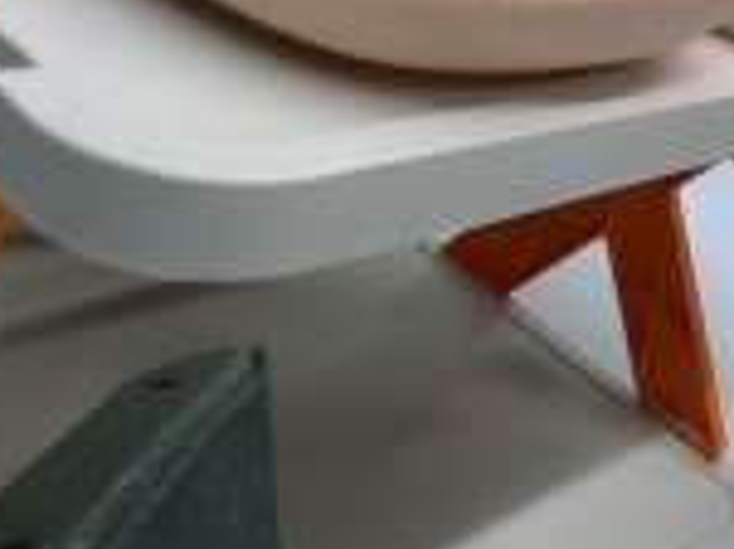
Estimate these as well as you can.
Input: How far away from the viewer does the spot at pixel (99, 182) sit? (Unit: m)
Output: The depth is 0.12m.
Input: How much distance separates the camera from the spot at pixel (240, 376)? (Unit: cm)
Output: The depth is 10cm.
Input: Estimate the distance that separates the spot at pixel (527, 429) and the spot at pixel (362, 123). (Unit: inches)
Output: I'd say 9in.
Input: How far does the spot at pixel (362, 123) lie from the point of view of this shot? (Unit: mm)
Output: Maybe 140mm.
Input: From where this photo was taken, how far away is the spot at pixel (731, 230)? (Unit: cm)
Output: Its depth is about 53cm.
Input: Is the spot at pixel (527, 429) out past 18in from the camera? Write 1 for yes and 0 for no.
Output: 0
